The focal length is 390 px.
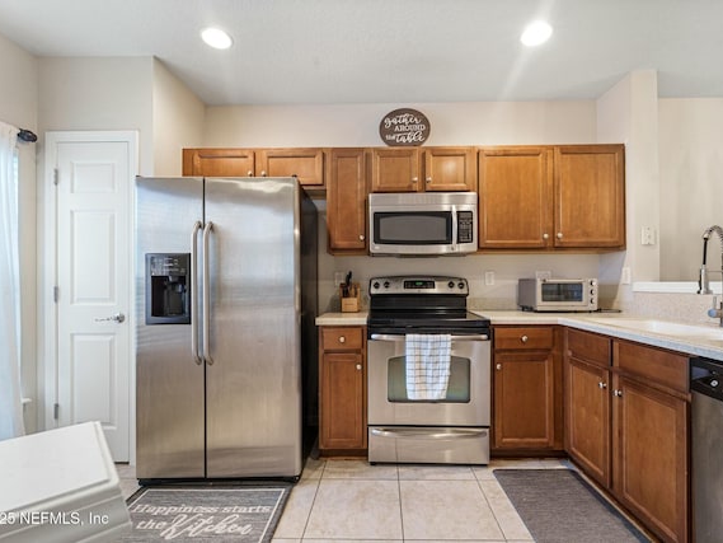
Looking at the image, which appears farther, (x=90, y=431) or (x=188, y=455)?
(x=188, y=455)

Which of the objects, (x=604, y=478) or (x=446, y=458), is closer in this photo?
(x=604, y=478)

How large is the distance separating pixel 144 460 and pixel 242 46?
2519mm

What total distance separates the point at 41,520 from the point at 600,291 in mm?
3449

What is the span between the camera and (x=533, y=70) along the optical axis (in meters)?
2.67

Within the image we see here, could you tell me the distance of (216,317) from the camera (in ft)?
7.47

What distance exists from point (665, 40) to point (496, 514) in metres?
2.87

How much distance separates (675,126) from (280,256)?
312cm

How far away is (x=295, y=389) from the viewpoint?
7.58 ft

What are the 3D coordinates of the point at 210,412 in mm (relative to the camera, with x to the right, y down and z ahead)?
(-863, 807, 2289)

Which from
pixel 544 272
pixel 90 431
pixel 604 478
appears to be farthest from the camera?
pixel 544 272

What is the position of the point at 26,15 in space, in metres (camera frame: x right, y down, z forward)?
(-1.82, -1.39, 2.21)

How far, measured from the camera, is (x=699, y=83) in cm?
274

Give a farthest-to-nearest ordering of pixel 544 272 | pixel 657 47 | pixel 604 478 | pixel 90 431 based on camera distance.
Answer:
1. pixel 544 272
2. pixel 657 47
3. pixel 604 478
4. pixel 90 431

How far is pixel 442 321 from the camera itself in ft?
8.18

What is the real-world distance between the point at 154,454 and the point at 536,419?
2322mm

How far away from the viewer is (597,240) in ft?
9.18

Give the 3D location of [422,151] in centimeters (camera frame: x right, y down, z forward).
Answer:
(45, -88, 289)

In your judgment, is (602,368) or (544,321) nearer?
(602,368)

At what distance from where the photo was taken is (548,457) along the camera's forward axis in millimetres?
2533

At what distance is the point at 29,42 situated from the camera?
2450 mm

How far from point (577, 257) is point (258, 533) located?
2.88 m

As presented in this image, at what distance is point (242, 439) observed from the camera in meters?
2.30
